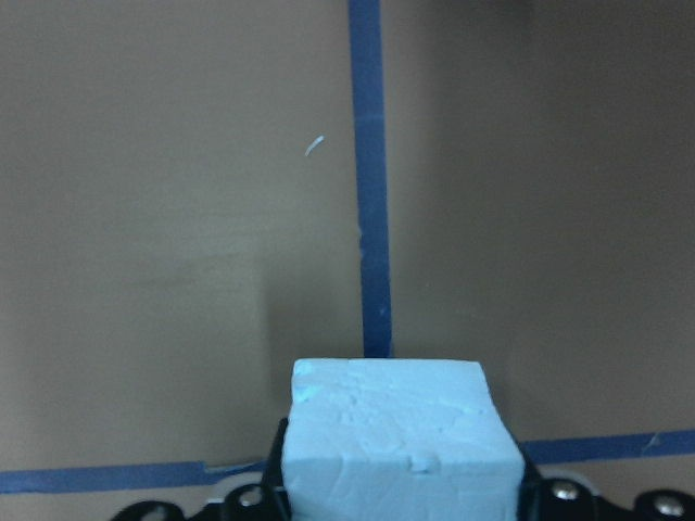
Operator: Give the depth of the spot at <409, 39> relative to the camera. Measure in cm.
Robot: Its depth is about 15.5 centimetres.
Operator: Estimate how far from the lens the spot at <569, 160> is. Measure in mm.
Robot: Looks like 164 millimetres.
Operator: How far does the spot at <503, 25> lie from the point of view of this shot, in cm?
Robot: 15.5 centimetres, roughly.
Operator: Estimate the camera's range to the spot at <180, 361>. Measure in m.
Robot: 0.174 metres from the camera.
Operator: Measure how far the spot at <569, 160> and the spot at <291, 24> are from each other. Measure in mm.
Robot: Looks like 98 millimetres.
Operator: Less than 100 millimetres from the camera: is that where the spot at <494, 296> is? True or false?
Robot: false
